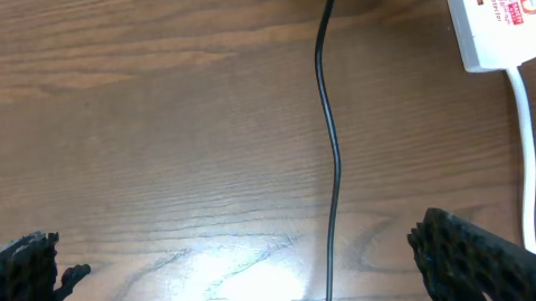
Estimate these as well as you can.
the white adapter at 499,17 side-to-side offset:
23.2 cm right.
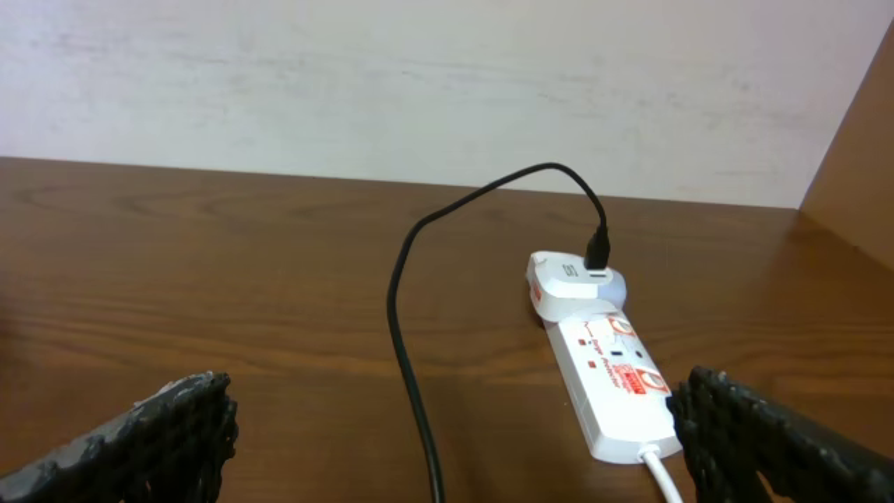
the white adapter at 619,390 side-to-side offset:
11.7 cm right.
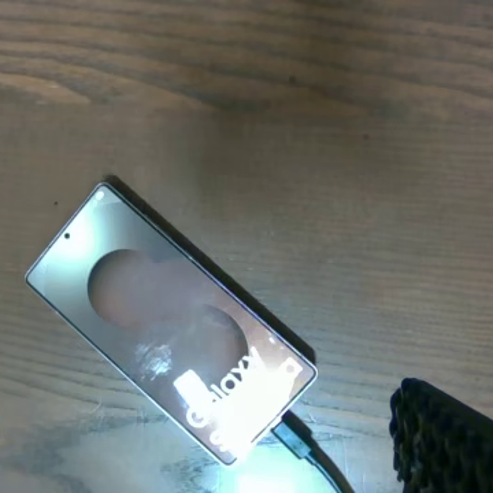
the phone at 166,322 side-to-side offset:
2.1 cm left.
